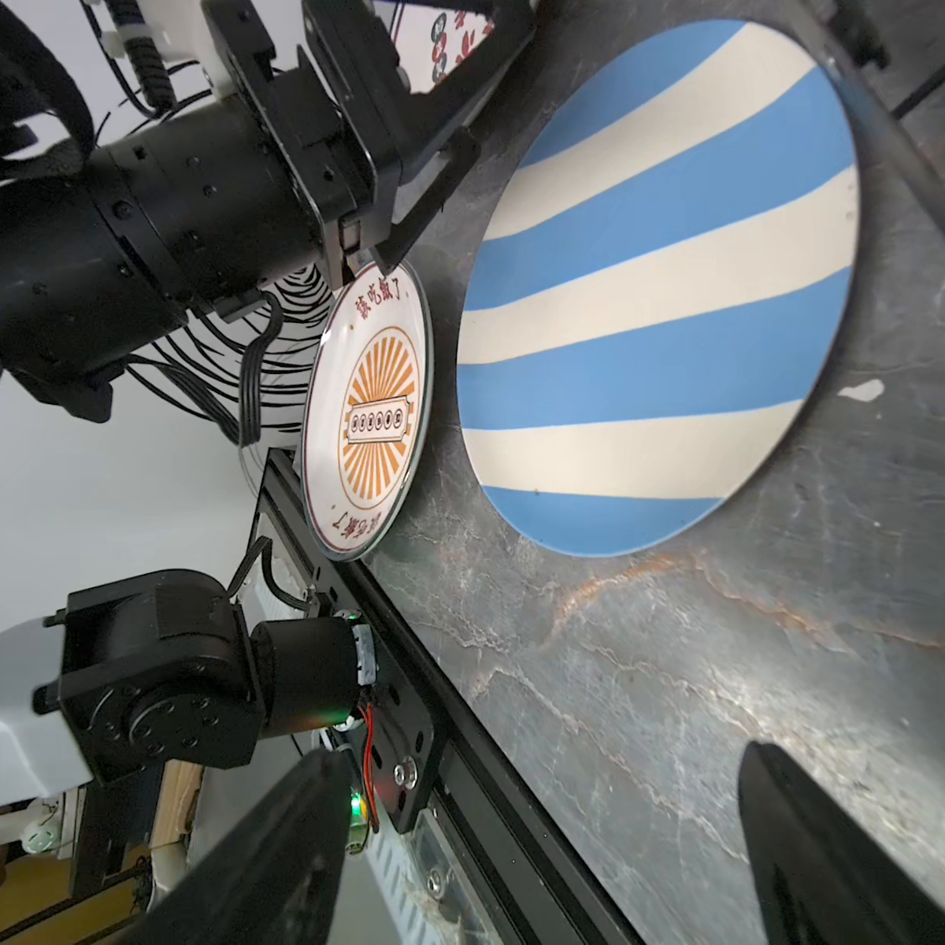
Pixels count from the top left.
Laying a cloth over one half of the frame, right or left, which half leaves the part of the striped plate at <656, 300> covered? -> right
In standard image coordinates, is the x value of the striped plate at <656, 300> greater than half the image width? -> yes
